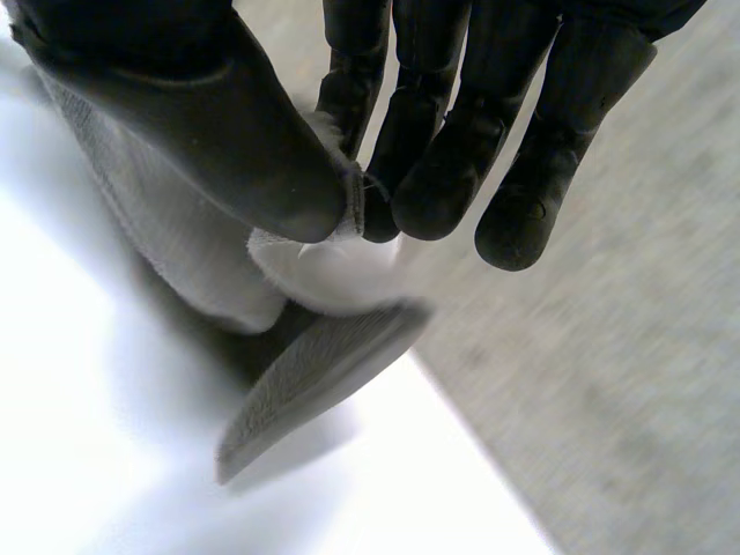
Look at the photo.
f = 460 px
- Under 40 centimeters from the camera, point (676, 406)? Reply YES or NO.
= NO
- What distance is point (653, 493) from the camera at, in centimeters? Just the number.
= 48.5
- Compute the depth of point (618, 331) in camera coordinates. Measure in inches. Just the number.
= 19.8
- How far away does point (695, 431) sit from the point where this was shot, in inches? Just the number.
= 18.2
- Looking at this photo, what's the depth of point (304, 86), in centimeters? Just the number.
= 75.0
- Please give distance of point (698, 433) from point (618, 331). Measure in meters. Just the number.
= 0.124
